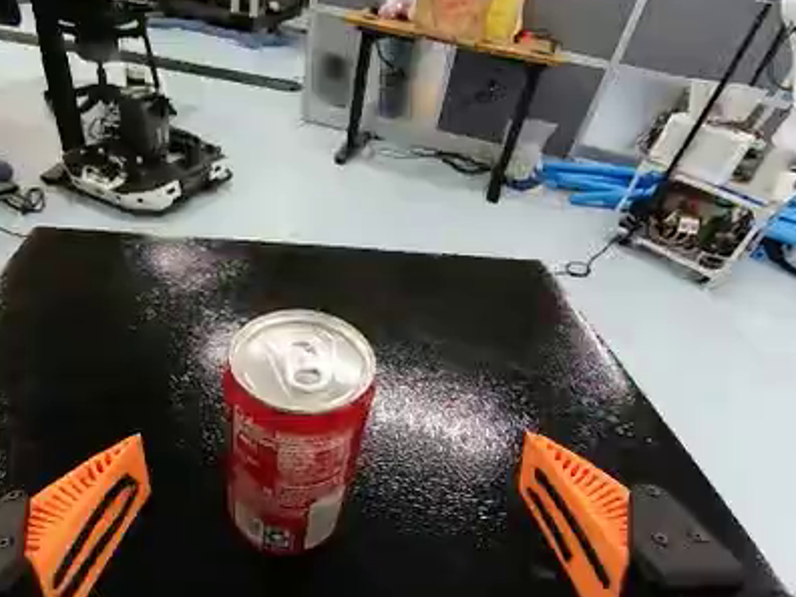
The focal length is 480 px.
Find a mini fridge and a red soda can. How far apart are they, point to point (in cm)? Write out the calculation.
Mini fridge: at (435, 326), depth ≈ 37.0 cm
Red soda can: at (298, 445), depth ≈ 16.9 cm
Gap across the image ≈ 10.4 cm
Depth gap = 37.0 - 16.9 = 20.1 cm
Total distance = √(gap across the image² + depth gap²) = √(10.4² + 20.1²) = 22.6 cm
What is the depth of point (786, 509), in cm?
131.3
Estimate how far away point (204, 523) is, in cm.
22.8
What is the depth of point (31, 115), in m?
2.697
